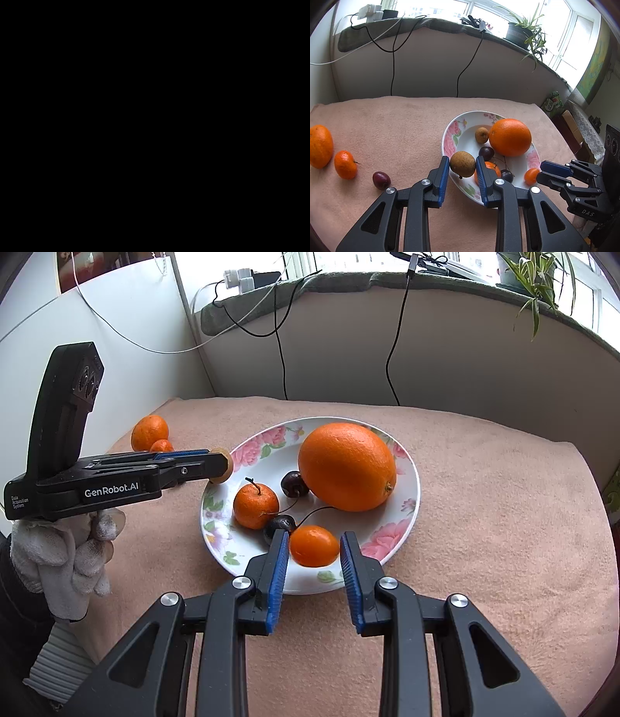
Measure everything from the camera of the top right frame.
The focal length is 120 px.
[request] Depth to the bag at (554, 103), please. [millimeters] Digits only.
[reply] 615
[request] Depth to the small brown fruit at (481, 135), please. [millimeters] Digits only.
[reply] 199
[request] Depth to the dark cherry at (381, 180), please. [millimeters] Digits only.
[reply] 110
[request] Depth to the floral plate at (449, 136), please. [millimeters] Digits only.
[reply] 173
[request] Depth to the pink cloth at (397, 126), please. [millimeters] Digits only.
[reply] 189
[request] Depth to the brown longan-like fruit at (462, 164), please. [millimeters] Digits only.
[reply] 113
